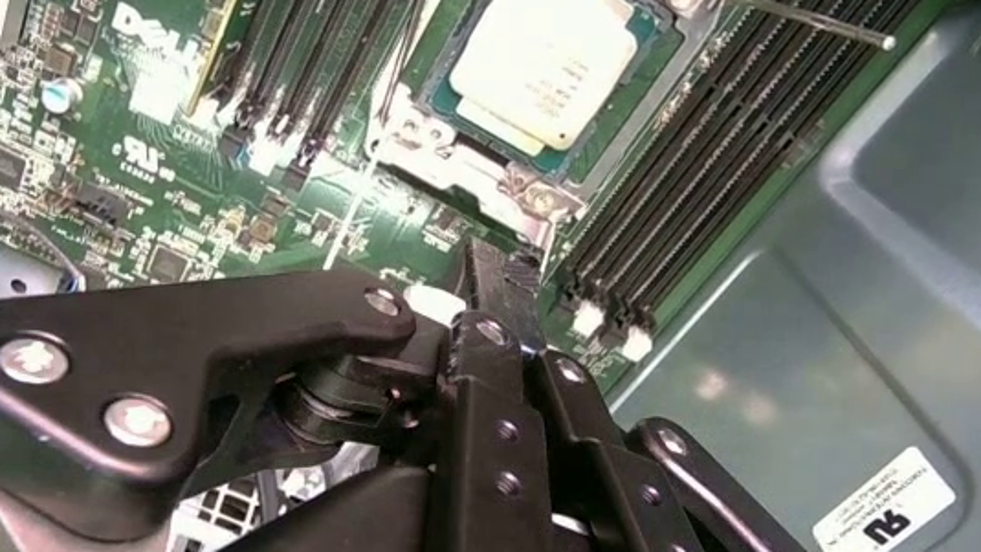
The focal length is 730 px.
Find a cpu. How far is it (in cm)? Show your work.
Location: (549, 52)
Edges: (483, 17), (608, 94)
Apparent span = √((608 - 483)² + (94 - 17)²) = 147 px
Actual span ≈ 4.2 cm
Distance = focal length · actual span / apparent span = 730 · 4.2 / 147 = 20.9 cm
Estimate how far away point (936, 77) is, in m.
0.202
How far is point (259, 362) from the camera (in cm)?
9.1
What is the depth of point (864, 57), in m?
0.207
